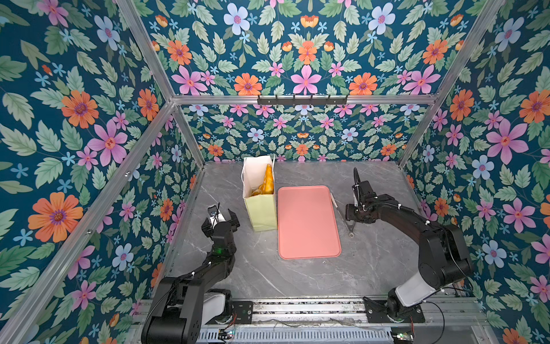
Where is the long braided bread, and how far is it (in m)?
(267, 187), 0.892 m
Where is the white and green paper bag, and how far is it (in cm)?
(261, 209), 83.4 cm
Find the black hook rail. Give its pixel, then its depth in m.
(276, 101), 0.937 m
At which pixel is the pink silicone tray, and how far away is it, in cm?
(308, 226), 97.2 cm
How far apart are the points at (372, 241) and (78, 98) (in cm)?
111.1
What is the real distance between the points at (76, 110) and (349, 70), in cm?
90.7
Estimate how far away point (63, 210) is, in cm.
52.7
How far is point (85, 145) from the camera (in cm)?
58.2
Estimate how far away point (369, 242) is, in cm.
92.8
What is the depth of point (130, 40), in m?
0.736
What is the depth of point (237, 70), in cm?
85.6
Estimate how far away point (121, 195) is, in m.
0.711
